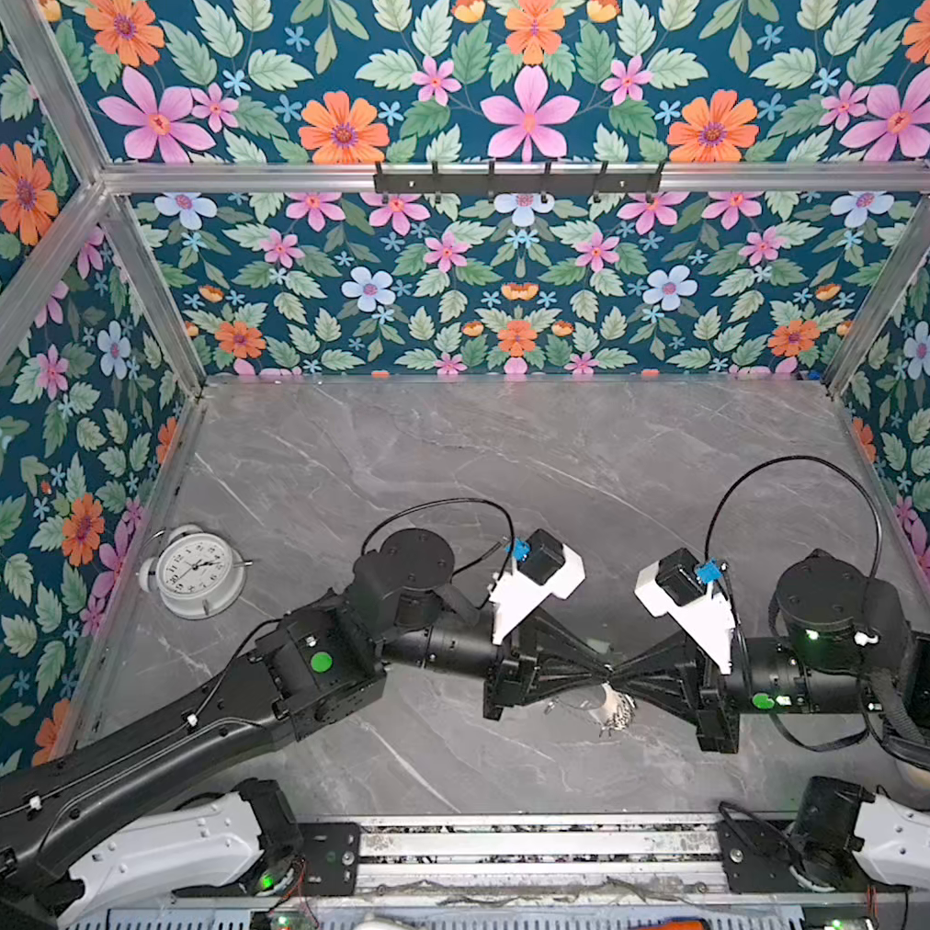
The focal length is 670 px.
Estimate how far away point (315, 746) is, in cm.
83.5
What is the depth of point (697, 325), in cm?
118.8
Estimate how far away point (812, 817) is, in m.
0.67
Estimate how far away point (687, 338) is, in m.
1.21
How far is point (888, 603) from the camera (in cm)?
43.1
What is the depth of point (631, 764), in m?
0.82
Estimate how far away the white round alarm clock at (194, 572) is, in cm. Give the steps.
Real size: about 12.1 cm
Endpoints: (173, 613), (214, 531)
Size in pixels = sqrt((214 - 173)^2 + (613 - 531)^2) = 92 px
Distance from the camera = focal length * real size / size in pixels = 670 * 12.1 / 92 = 88.1 cm
